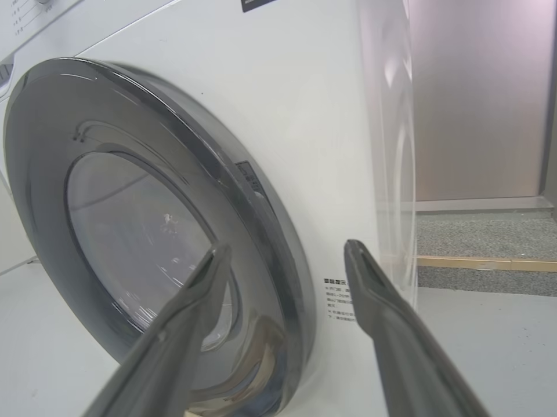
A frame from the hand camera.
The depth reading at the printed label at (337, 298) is 27 centimetres.
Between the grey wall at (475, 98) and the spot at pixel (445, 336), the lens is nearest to the spot at pixel (445, 336).
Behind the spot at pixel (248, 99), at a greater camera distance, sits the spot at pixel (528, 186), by 76 centimetres.
